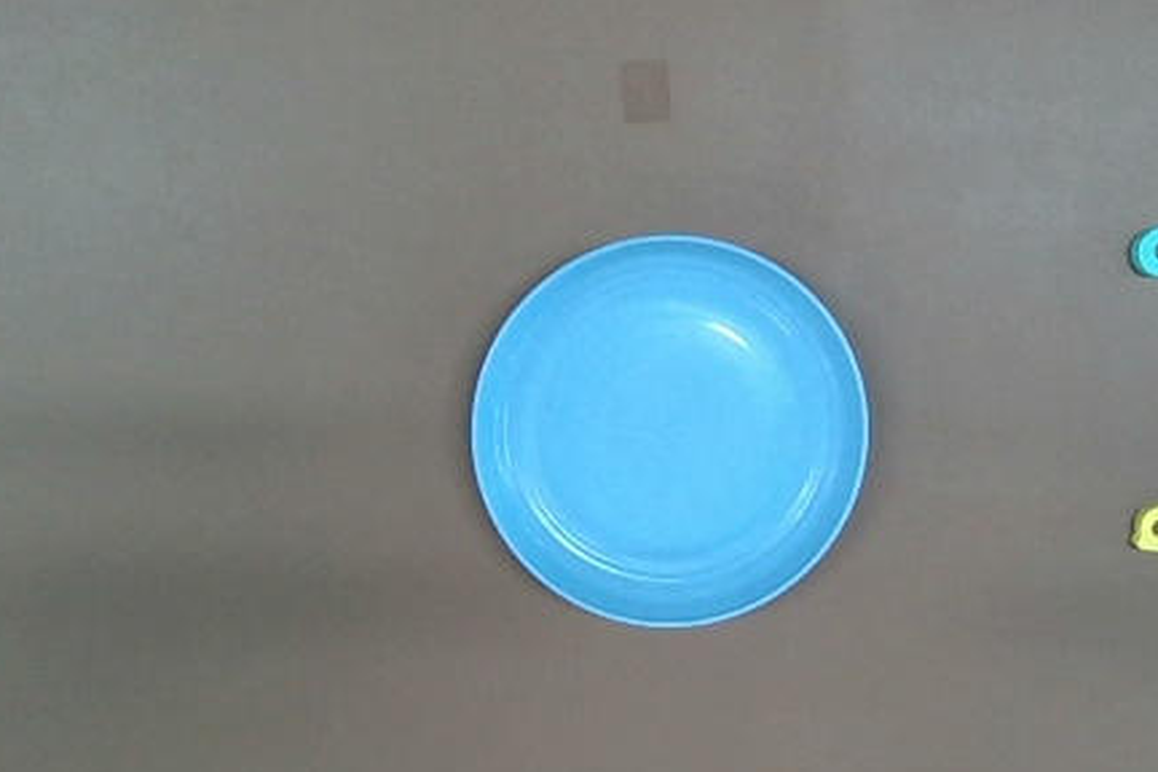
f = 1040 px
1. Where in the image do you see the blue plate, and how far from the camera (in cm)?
(671,435), 53.8 centimeters
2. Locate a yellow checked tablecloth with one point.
I don't see the yellow checked tablecloth anywhere in the frame.
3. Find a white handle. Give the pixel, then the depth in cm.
This photo doesn't show any white handle.
